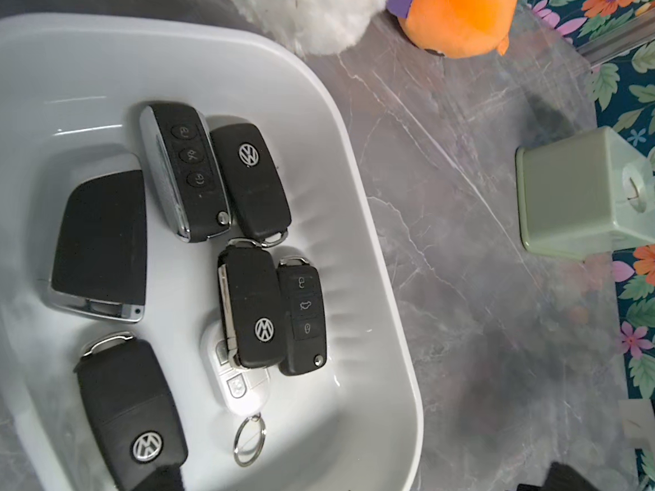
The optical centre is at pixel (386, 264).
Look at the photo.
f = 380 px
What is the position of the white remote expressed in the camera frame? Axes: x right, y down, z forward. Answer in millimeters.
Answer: -73, 60, 211
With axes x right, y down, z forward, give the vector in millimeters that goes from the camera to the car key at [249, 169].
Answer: -72, -56, 220
